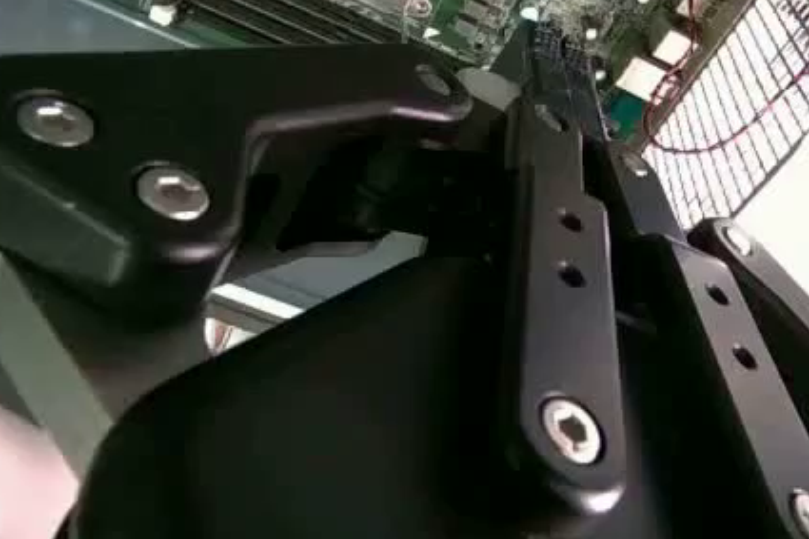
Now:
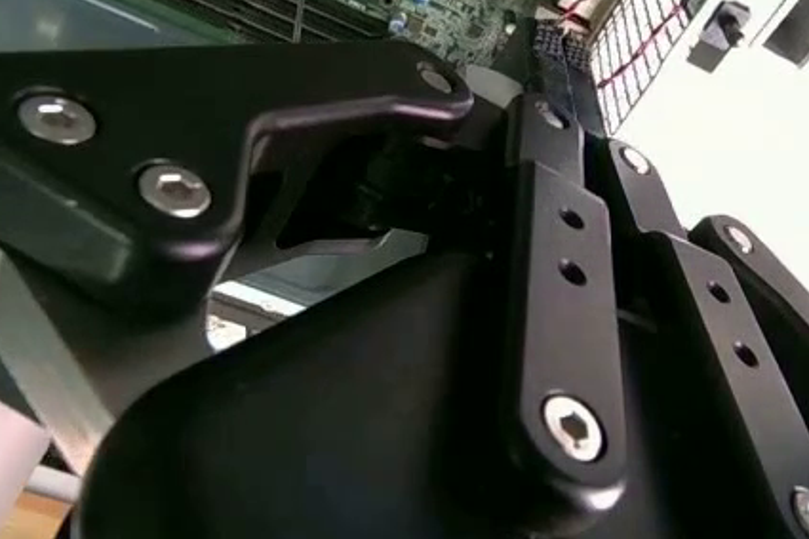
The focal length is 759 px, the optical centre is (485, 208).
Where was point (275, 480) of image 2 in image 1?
on the gripper
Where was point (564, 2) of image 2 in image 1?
[659, 53]
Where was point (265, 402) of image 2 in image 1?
on the gripper
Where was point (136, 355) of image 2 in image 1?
on the gripper
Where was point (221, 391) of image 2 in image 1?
on the gripper
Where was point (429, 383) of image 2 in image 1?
on the gripper
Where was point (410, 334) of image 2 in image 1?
on the gripper
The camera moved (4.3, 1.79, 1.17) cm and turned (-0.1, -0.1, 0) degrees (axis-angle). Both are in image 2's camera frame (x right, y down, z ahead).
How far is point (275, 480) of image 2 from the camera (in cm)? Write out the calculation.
Same point in image 1: it moves with the camera, so can't triangulate
Depth ≈ 6.0 cm
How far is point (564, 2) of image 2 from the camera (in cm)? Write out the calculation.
Same point in image 1: (659, 53)
Lens distortion: small
Corrected for the turn = (659, 53) rotated by (0.1, 0.1, 0) degrees = (660, 52)
Disparity in x = 660 - 564 = 96 px
Pixels from centre = 660 - 485 = 175 px
Depth = (focal length · move right - pixels from centre · move ahead) / disparity = (759 · 4.3 - 175 · 1.17) / 96 = (3263.7 - 204.75) / 96 = 3058.95 / 96 = 31.9 cm
